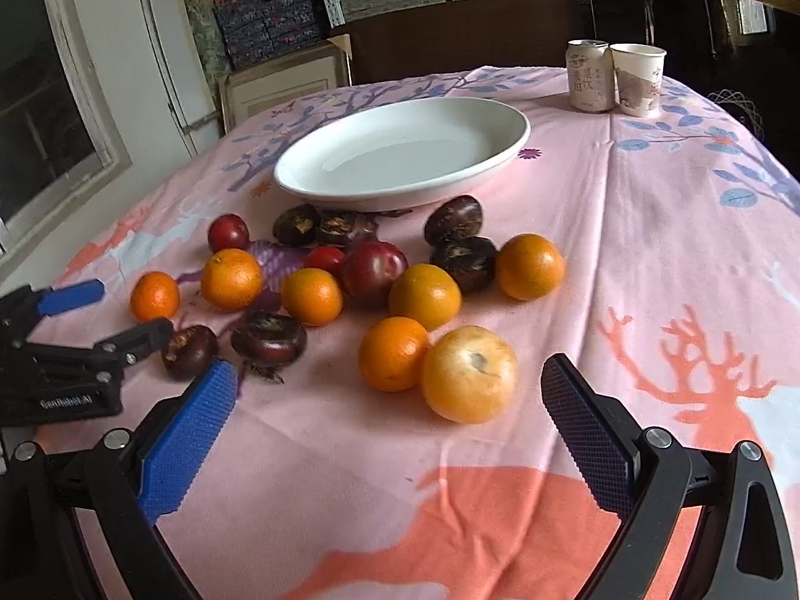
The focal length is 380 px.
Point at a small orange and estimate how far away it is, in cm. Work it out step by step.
Pixel: (393, 348)
Endpoints: (382, 390), (402, 317)
Size in the image = √((402 − 382)² + (390 − 317)²) = 76 px
Physical size ≈ 3.5 cm
Depth = focal length × physical size ÷ size in the image = 380 × 3.5 ÷ 76 = 17.5 cm
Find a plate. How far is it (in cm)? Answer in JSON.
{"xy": [414, 153], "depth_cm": 39.3}
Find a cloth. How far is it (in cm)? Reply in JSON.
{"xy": [712, 303], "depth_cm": 15.8}
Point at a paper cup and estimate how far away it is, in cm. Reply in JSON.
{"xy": [636, 63], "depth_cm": 33.1}
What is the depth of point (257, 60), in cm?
148.9
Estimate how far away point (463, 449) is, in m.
0.144
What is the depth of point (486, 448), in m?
0.141
